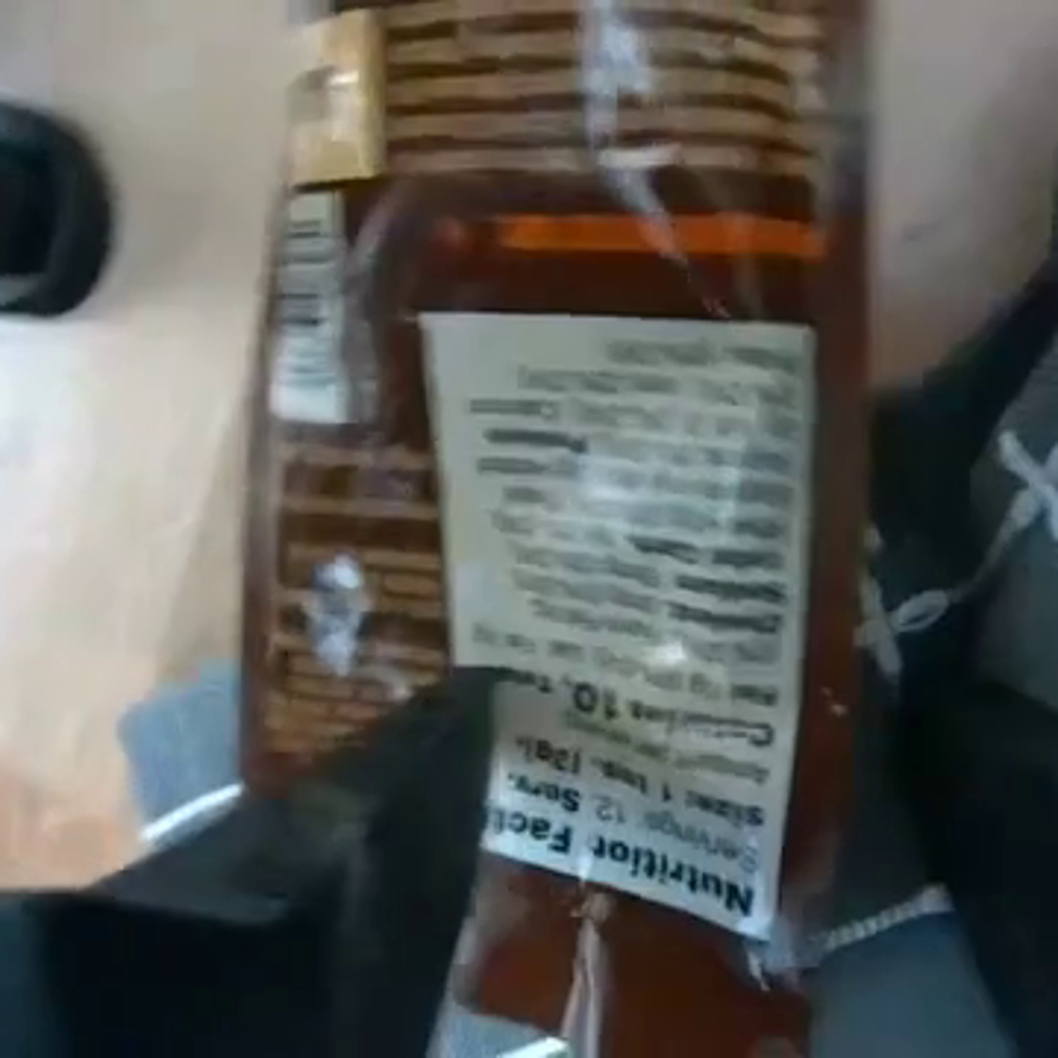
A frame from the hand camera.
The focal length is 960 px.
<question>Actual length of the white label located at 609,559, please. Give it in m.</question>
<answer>~0.061 m</answer>
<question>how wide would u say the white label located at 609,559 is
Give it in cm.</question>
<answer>~3.9 cm</answer>
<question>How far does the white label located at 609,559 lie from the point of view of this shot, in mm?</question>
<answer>~99 mm</answer>
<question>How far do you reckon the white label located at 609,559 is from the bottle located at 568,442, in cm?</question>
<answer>~1.3 cm</answer>
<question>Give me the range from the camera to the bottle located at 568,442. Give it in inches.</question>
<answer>~3.9 in</answer>
